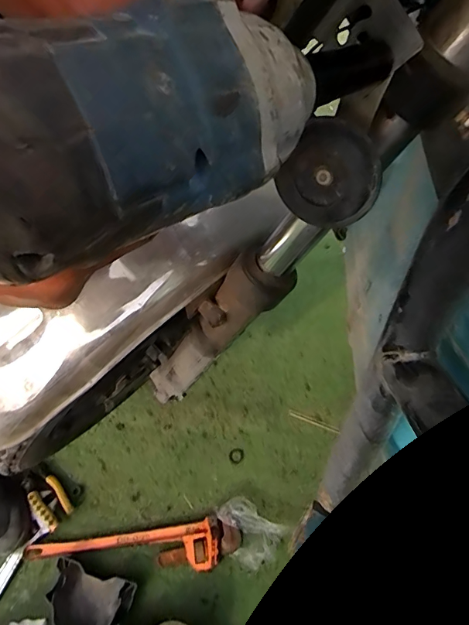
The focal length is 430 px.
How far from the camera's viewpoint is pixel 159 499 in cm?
81.2

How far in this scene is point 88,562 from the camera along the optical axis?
28.45 inches

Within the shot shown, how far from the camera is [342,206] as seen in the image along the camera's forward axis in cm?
25.0

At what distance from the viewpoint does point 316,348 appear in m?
0.950

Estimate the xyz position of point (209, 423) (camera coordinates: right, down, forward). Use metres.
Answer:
(-0.051, 0.225, 0.874)

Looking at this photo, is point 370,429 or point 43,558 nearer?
point 370,429

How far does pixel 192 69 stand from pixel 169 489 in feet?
2.708

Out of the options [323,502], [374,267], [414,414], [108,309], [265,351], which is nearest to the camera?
[414,414]

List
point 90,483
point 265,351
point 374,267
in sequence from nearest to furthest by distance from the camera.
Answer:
1. point 374,267
2. point 90,483
3. point 265,351

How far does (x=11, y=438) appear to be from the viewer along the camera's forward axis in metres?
0.354

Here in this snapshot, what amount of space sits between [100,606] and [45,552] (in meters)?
0.135

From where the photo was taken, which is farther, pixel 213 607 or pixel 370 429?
pixel 213 607

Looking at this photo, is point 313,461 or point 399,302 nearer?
point 399,302

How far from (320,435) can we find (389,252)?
1.595ft

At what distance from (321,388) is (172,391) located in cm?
42.2

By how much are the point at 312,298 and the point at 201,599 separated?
2.078ft

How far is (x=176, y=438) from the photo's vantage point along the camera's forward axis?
864mm

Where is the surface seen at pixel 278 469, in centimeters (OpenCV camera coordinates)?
(8.3, 29.9, 82.1)

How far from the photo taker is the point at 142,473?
0.838 m

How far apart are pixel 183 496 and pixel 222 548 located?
11.8 centimetres

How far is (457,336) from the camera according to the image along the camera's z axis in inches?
11.59

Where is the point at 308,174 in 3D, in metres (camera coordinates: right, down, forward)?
(0.043, -0.080, 0.251)

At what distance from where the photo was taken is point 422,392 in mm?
267
